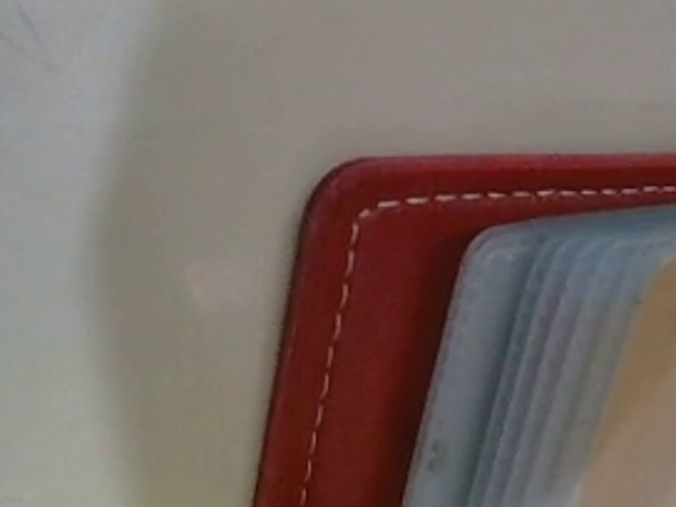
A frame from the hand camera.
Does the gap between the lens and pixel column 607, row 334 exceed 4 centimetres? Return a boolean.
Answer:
true
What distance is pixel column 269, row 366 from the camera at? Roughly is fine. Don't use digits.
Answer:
eight centimetres
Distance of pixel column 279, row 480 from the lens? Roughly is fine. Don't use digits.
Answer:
nine centimetres
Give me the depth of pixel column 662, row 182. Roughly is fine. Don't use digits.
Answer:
ten centimetres
